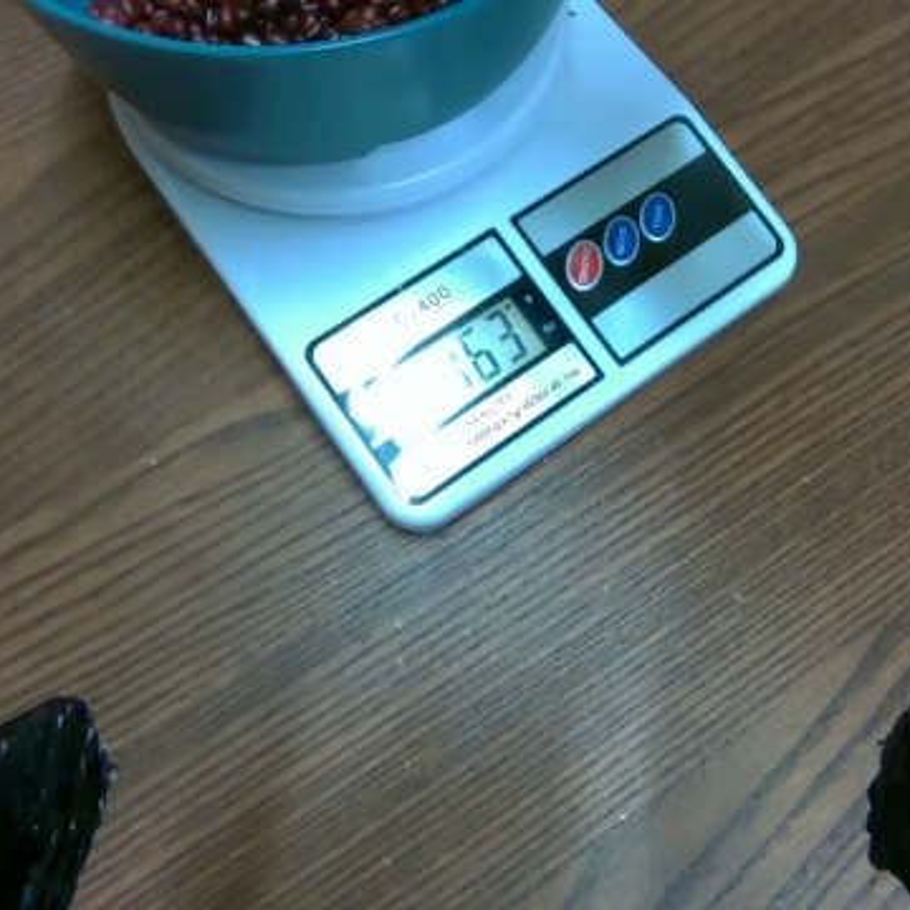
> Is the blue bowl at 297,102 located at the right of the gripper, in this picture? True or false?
False.
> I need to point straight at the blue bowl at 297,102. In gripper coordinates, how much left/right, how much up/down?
Left 1.8 inches / up 2.5 inches.
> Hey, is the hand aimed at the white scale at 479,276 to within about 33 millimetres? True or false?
True.
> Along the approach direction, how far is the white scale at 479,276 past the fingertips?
6.7 inches.
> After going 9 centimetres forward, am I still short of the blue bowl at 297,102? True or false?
True.
